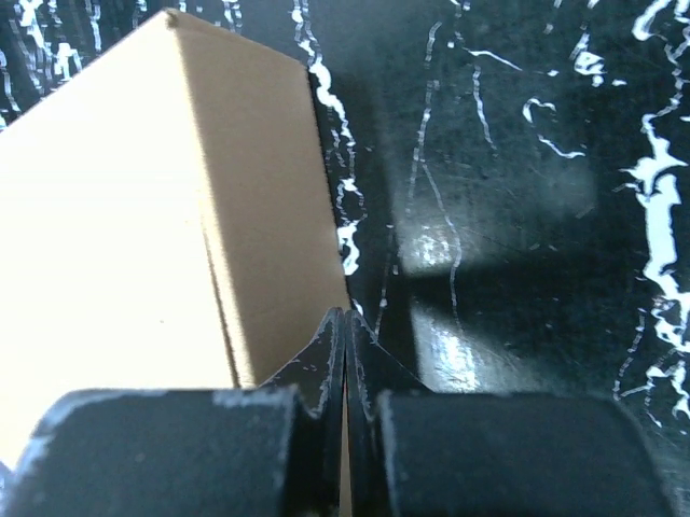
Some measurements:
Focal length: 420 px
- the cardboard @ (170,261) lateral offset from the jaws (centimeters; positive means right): -6
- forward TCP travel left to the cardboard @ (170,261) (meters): 0.01
